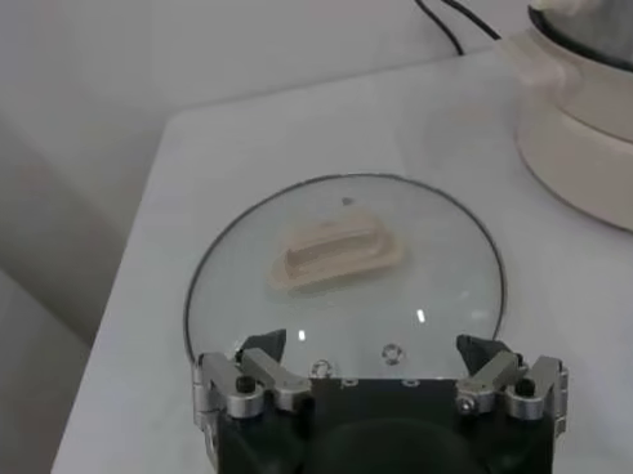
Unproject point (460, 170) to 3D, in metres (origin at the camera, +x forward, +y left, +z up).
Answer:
(0.453, -0.159, 0.072)

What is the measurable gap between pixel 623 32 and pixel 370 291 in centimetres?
26.3

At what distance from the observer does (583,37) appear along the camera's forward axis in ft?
0.985

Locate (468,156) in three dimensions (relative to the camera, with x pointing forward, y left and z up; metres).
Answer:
(0.468, -0.173, 0.091)

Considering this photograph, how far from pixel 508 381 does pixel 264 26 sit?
564mm

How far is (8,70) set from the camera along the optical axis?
58.3cm

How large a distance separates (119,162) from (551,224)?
24.59 inches

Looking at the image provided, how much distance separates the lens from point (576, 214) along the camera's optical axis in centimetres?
38.3

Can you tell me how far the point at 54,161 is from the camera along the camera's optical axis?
67.9 centimetres

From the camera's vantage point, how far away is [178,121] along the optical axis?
627 mm

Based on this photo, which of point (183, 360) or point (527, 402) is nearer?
point (527, 402)

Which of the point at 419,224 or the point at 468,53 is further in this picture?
the point at 468,53

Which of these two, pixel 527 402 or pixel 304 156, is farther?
pixel 304 156

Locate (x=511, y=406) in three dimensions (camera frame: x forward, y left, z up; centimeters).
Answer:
(14.0, -6.7, -5.8)

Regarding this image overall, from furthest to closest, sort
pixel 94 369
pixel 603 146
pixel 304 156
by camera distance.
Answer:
pixel 304 156, pixel 94 369, pixel 603 146

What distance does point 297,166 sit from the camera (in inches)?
19.89

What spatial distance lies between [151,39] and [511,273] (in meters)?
0.533

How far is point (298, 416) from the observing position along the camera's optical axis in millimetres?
143

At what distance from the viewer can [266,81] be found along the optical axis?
634mm

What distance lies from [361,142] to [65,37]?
0.402 metres

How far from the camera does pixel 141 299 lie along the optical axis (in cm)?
40.8

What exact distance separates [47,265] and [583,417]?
34.53 inches

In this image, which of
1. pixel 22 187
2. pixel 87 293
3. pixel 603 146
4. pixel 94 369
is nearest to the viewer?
pixel 603 146
